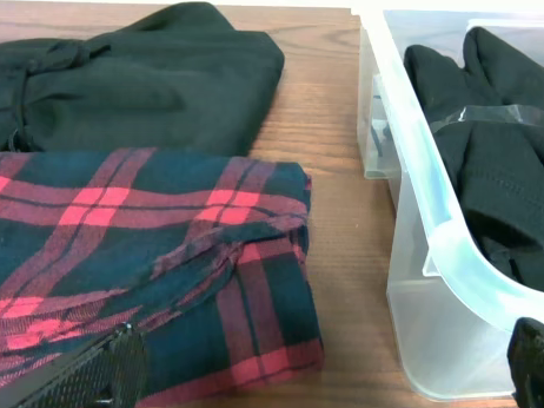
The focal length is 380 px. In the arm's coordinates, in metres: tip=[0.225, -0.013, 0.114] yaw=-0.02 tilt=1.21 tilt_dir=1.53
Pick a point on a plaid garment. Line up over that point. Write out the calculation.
Plaid garment: at (118, 251)
Going straight down, the gripper lands: below the image
Offset right in the image ≈ -0.103 m
Offset up in the image ≈ 0.080 m
Image right, in the arm's axes = (cos(yaw), sin(yaw)) = (cos(-0.02), sin(-0.02)) = (1.000, -0.020)
Image up, in the arm's axes = (-sin(yaw), cos(yaw)) = (0.020, 1.000)
Move = offset right × image right + offset up × image up = -0.103 × (1.000, -0.020) + 0.080 × (0.020, 1.000) = (-0.101, 0.082) m
Goal = tip + move = (0.225, -0.013) + (-0.101, 0.082) = (0.124, 0.069) m
Length of the move = √((-0.101)² + 0.082²) = 0.130 m
Already lined up (within 0.02 m)? 0.130 ≥ 0.02, so no
